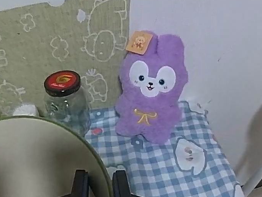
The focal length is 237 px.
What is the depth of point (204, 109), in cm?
61.5
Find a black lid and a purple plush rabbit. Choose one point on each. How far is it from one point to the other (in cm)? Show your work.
Black lid: pixel (62, 83), depth ≈ 43.6 cm
Purple plush rabbit: pixel (150, 92), depth ≈ 43.6 cm
Gap across the image ≈ 16.7 cm
Depth gap = 43.6 - 43.6 = 0.0 cm
Total distance = √(gap across the image² + depth gap²) = √(16.7² + 0.0²) = 16.7 cm
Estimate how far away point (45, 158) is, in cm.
14.2
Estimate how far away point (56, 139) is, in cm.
13.6
